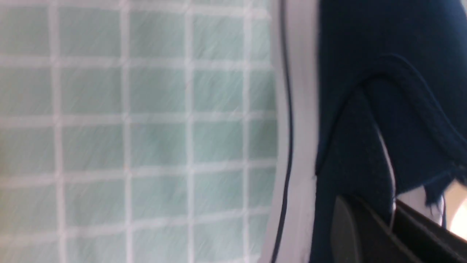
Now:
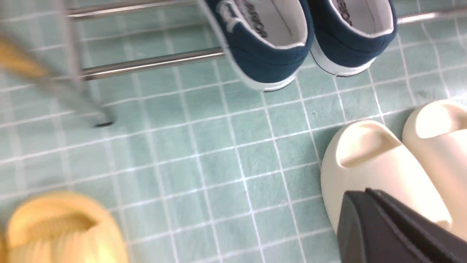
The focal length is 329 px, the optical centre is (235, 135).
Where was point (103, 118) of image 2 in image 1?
out of view
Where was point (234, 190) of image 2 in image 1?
[171, 82]
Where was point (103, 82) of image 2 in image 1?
out of view
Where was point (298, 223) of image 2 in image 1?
[252, 146]
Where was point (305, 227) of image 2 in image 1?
[259, 154]
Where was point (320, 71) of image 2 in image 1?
out of view
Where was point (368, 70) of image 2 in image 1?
out of view
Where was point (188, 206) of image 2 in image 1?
[97, 88]
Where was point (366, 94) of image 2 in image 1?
out of view
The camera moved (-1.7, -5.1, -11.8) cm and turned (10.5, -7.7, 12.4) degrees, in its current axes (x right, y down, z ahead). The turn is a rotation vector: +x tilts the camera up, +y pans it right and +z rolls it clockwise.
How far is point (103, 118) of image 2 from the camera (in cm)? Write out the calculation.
In image 1: out of view, so can't triangulate
Depth by eye ≈ 35.8 cm
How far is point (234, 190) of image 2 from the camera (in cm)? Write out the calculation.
In image 1: (171, 82)
Lens distortion: small
Without the rotation = (171, 82) rotated by (-10.5, 7.7, -12.4) degrees = (213, 153)
Disparity in y = 153 − 190 = -37 px
Pixels from centre = 153 − 135 = 18 px
Depth = (focal length × move down − pixels from centre × move ahead) / disparity = (329 × (-5.1) − 18 × (-11.8)) / (-37) = (-1677.9 − (-212.4)) / (-37) = -1465.5 / (-37) = 39.6 cm
